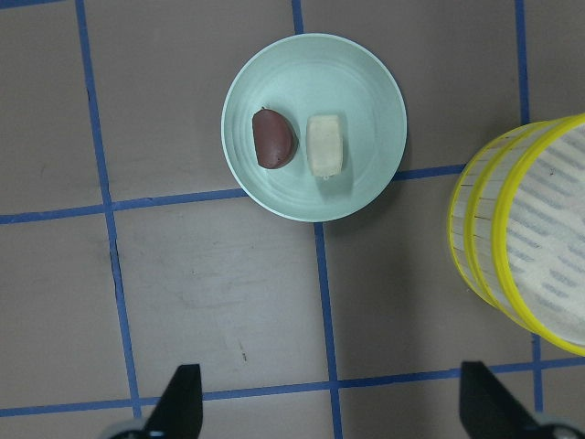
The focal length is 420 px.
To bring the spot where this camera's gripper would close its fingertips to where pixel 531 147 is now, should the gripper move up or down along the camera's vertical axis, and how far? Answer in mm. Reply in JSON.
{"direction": "up", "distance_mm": 122}

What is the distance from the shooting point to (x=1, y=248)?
19.82 inches

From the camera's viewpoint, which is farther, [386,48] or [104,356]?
[104,356]

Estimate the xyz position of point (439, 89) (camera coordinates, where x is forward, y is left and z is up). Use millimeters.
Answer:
(475, -162, 148)

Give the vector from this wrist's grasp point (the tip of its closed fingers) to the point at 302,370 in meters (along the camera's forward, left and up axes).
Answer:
(0.347, 0.004, -0.122)

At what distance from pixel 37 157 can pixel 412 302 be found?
469 mm

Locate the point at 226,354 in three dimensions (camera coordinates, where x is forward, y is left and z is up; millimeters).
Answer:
(508, 82, -160)

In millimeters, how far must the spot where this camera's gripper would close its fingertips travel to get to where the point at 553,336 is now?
305

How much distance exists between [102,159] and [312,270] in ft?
0.903

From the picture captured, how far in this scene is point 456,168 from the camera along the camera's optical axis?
0.483 meters

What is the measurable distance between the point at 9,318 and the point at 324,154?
42.5 centimetres

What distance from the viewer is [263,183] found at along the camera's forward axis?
484mm

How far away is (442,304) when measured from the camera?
1.628 feet

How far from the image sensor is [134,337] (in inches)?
20.05

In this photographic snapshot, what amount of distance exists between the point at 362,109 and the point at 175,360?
36.8 cm

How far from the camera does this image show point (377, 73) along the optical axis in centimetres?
45.8

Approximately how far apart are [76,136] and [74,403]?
323 mm

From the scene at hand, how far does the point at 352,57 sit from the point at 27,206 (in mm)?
411

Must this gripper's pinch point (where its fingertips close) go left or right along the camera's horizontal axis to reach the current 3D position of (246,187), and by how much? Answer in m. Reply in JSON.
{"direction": "left", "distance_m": 0.066}

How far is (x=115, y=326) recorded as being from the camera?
1.669 ft

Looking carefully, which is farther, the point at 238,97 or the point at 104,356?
the point at 104,356

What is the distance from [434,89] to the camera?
0.475 metres

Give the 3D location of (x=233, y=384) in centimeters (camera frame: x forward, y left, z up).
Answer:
(51.1, 7.4, -19.7)

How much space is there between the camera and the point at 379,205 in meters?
0.489

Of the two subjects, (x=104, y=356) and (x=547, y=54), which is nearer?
(x=547, y=54)
